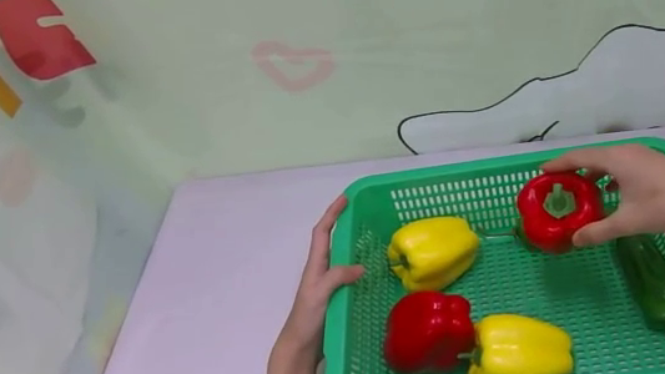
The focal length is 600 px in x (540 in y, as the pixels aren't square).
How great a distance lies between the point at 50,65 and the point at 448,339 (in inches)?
18.63

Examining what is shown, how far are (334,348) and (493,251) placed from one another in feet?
0.689

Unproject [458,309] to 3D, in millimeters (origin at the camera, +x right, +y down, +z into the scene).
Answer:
(109, 118, 521)

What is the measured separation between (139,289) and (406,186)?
34.1 cm

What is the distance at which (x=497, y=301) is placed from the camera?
59.8cm

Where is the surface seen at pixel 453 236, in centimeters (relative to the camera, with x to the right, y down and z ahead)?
(12.2, 5.7, 60.5)

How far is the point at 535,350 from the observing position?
1.621 feet

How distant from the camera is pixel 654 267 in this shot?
53.3 centimetres

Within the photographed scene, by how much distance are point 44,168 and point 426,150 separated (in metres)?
0.401

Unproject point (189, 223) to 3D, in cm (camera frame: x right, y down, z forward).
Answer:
(-17.3, 4.8, 82.2)

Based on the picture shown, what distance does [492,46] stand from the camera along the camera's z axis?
571mm

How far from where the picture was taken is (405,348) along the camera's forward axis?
20.76 inches

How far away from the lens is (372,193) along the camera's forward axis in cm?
62.6

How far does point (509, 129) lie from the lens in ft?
2.328

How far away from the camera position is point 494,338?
50.4 cm

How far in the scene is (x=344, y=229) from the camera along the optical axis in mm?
597
